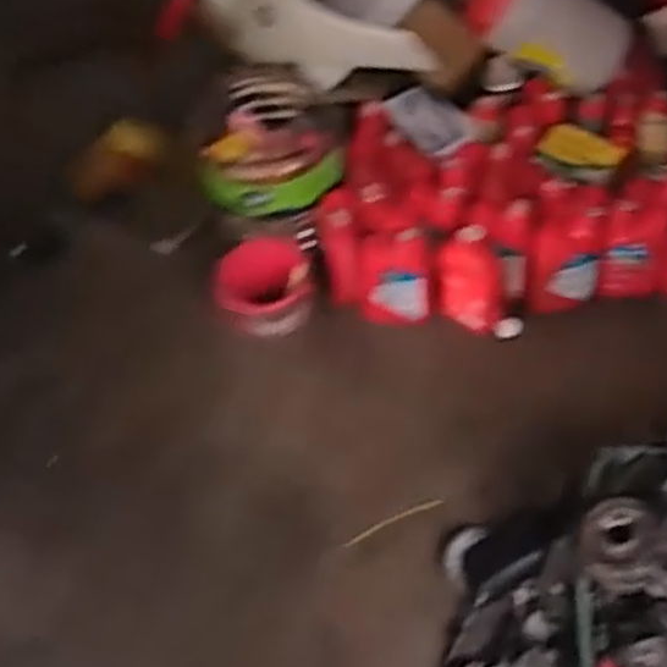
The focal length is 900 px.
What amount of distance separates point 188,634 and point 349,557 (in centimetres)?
24.8

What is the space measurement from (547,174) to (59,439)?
93.3cm

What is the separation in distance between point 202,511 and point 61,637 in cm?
25.5

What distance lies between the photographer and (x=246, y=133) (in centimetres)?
166.3

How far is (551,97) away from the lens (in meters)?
1.646

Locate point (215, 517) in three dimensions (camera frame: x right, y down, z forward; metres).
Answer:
(-0.169, 0.273, 1.413)

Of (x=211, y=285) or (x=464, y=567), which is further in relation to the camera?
(x=211, y=285)

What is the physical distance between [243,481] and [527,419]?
1.479 feet

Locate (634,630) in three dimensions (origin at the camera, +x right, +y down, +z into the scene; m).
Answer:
(0.369, 0.363, 1.081)

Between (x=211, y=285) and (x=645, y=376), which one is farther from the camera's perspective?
(x=211, y=285)

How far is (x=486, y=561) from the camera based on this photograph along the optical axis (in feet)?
4.504

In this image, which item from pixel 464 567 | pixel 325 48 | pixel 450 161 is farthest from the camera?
pixel 325 48

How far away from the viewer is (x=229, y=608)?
1.366 meters

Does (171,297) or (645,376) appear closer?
(645,376)

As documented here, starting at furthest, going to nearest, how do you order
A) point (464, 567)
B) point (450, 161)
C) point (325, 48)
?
point (325, 48), point (450, 161), point (464, 567)

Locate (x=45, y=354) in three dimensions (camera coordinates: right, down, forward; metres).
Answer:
(-0.488, 0.032, 1.662)

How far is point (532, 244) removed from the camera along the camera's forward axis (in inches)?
58.32

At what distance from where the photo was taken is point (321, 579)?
137.4cm

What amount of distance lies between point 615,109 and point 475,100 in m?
0.263

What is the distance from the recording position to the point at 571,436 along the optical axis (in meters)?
1.401

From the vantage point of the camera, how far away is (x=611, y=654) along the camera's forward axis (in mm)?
1099

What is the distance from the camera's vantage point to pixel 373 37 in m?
1.693

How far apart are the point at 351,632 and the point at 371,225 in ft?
2.138
